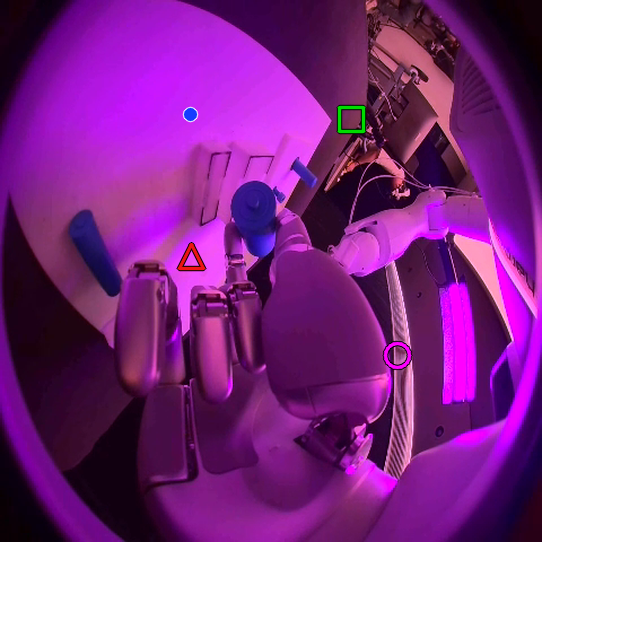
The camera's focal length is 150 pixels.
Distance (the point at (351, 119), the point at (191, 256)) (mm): 532
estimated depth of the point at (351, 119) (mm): 336
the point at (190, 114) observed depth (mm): 64
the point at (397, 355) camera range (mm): 1470
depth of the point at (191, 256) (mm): 163
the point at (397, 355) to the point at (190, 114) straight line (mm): 2480
